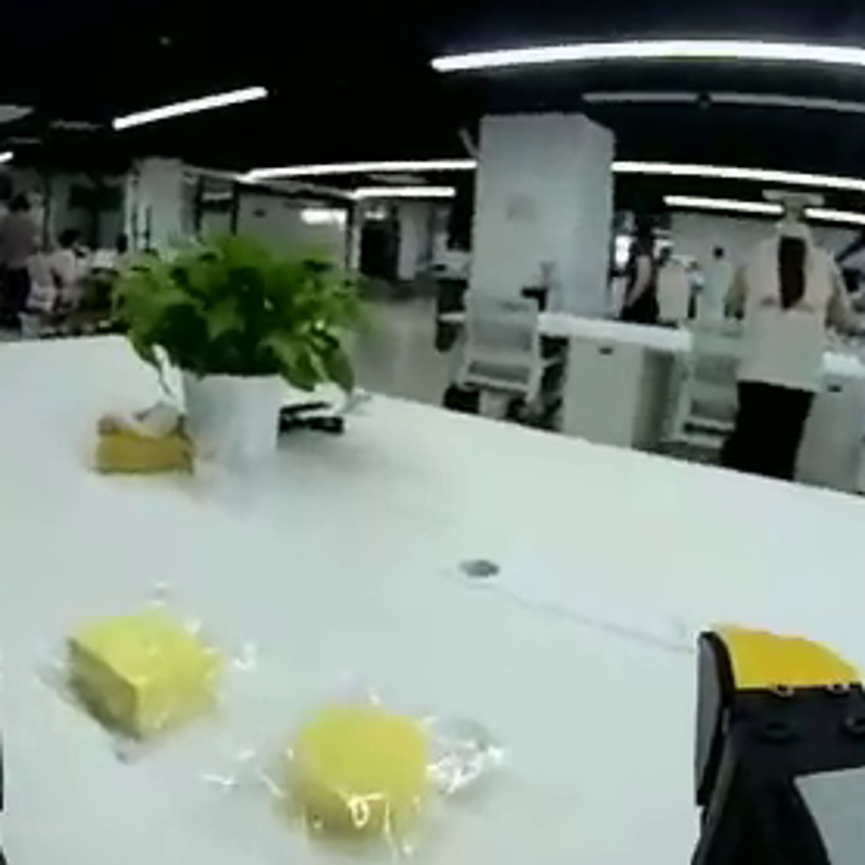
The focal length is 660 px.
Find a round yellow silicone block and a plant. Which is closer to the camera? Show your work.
Round yellow silicone block: pixel (356, 754), depth ≈ 31.3 cm
Plant: pixel (231, 306), depth ≈ 85.6 cm
Depths: 31.3 < 85.6
Closer: round yellow silicone block
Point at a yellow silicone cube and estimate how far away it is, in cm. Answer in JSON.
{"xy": [141, 670], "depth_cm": 36.7}
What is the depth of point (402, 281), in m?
5.665
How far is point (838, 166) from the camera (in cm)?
489.6
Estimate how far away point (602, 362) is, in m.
3.083
